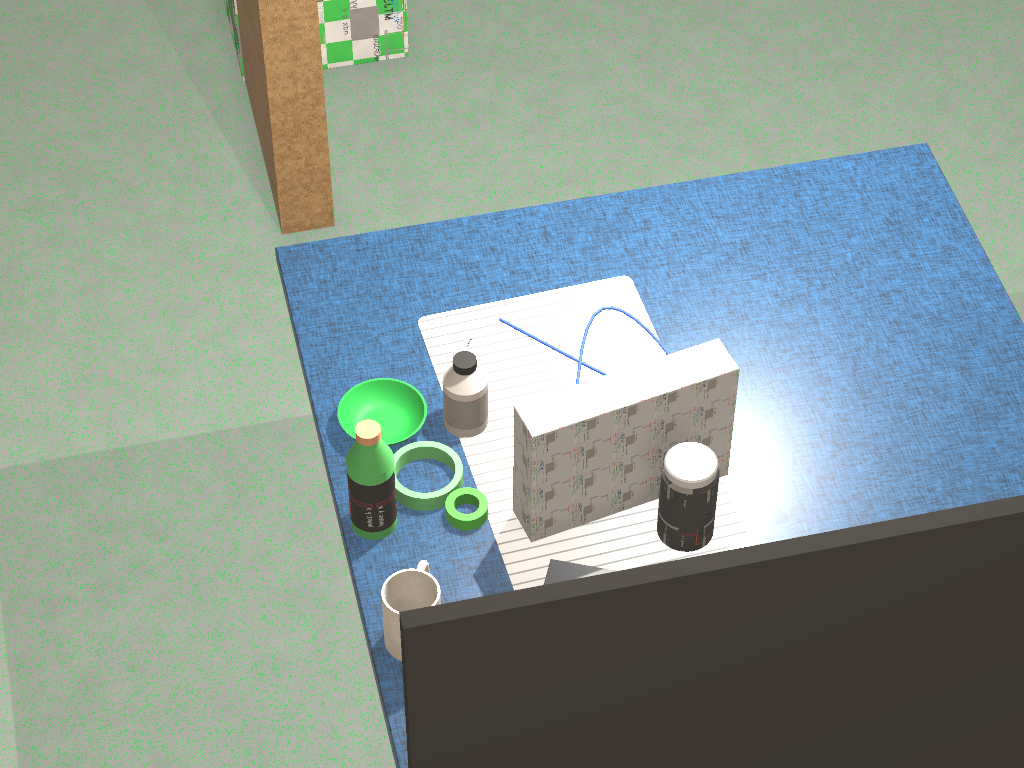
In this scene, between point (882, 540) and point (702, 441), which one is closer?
point (882, 540)

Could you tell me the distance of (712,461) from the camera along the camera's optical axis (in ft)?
8.897

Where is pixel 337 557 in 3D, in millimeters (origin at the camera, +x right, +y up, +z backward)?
(-297, -295, -3891)

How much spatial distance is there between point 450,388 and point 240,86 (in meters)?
2.015

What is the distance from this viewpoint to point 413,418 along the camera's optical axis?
2.925m

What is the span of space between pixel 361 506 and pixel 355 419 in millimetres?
197

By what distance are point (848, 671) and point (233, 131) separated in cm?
257.2

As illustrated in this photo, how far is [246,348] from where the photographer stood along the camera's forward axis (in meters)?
4.218

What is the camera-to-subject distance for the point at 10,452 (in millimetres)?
4048

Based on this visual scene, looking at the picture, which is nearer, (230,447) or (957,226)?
(957,226)

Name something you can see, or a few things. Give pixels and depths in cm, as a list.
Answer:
- box (618, 437): 272.4 cm
- bowl (384, 407): 294.5 cm

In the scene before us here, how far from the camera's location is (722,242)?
3.157 m

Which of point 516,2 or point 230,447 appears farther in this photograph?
point 516,2

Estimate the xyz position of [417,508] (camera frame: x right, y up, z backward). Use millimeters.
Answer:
(-117, -154, -2834)

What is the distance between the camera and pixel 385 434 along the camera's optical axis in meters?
2.914

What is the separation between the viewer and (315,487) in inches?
157.29

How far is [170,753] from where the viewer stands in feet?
11.900

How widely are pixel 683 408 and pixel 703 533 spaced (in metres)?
0.157
